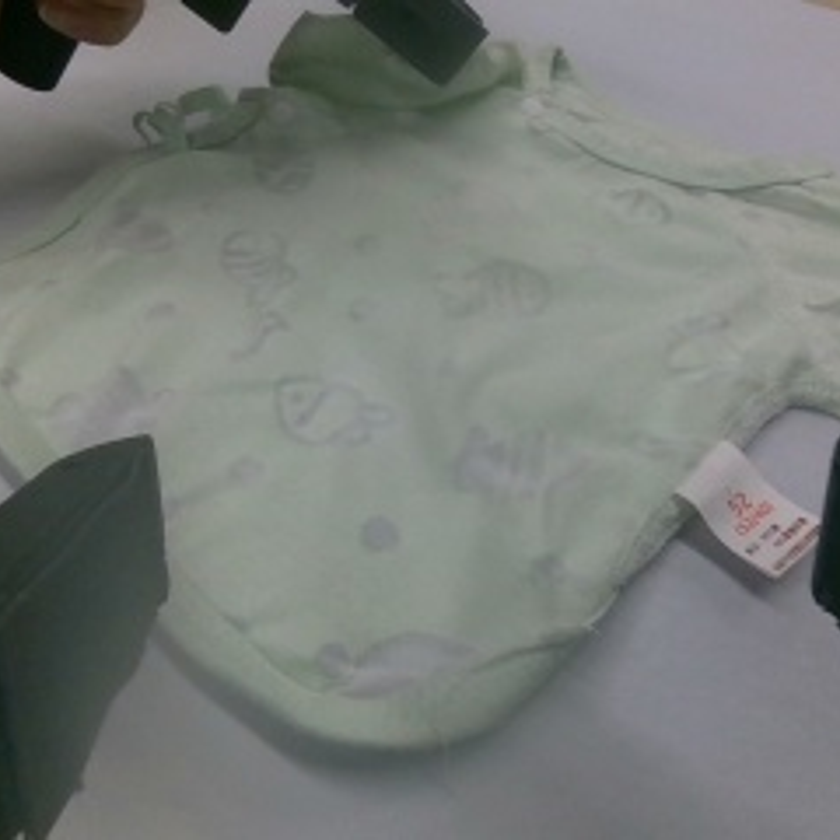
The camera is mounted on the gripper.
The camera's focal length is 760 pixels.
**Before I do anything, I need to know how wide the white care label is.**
27 mm

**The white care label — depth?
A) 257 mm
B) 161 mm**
B

